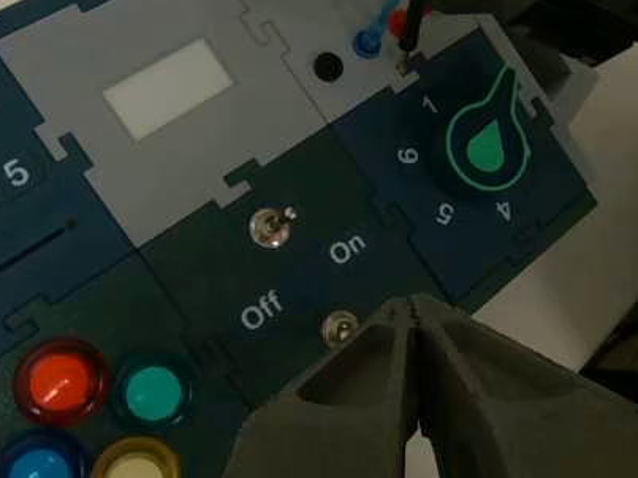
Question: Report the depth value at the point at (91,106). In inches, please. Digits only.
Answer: 11.1

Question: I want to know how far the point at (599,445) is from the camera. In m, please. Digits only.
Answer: 0.076

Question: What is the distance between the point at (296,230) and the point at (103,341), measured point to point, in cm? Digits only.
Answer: 8.9

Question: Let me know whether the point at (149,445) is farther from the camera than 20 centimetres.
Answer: Yes.

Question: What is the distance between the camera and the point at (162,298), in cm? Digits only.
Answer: 28.0

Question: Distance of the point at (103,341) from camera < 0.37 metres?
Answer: Yes.

